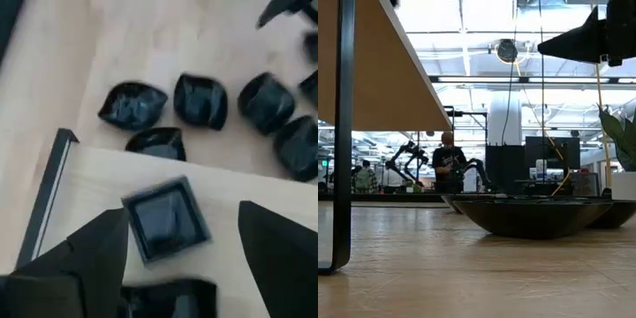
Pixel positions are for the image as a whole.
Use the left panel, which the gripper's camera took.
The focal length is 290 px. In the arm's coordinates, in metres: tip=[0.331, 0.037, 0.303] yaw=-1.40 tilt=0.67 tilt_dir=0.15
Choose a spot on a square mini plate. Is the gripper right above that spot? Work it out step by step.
Square mini plate: at (165, 219)
Where the gripper would land: (165, 237)
Offset right in the image: about 0.001 m
Offset up in the image: about 0.015 m
Image right, in the arm's axes = (cos(yaw), sin(yaw)) = (cos(-1.40), sin(-1.40)) = (0.170, -0.985)
Image up, in the arm's axes = (-sin(yaw), cos(yaw)) = (0.985, 0.170)
Move = offset right * image right + offset up * image up = 0.001 * (0.170, -0.985) + 0.015 * (0.985, 0.170) = (0.015, 0.002) m
Goal = tip + move = (0.331, 0.037) + (0.015, 0.002) = (0.346, 0.039) m
Length of the move = sqrt(0.015^2 + 0.002^2) = 0.015 m
Lined up (within 0.02 m)? 0.015 < 0.02, so yes
